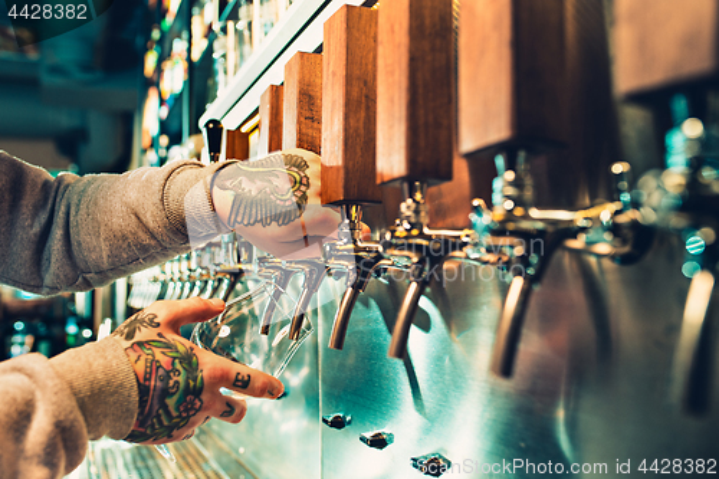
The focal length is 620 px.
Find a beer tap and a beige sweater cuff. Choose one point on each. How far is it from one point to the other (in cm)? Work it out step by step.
Beer tap: at (350, 150), depth ≈ 55.4 cm
Beige sweater cuff: at (101, 386), depth ≈ 50.2 cm
Difference across the image ≈ 28.3 cm
Depth difference = 55.4 − 50.2 = 5.2 cm
Total distance = √(difference across the image² + depth difference²) = √(28.3² + 5.2²) = 28.8 cm
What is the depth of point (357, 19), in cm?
57.1
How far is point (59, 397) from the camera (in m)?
0.477
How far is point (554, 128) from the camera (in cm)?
39.3
